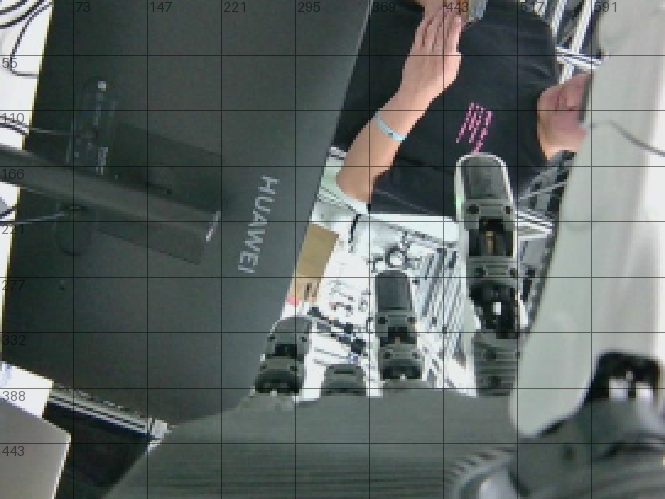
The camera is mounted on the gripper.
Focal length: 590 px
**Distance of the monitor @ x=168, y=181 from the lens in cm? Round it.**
62

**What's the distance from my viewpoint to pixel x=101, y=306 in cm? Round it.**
67

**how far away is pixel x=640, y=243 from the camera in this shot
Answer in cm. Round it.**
7

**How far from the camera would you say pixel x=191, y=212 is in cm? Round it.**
55

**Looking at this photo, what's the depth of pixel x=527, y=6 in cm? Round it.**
122

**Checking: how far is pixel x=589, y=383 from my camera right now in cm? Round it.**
7

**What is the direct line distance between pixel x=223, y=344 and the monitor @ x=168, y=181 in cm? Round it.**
19

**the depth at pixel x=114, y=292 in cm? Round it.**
66

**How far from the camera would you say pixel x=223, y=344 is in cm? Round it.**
65

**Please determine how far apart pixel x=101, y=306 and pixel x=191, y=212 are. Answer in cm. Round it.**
20

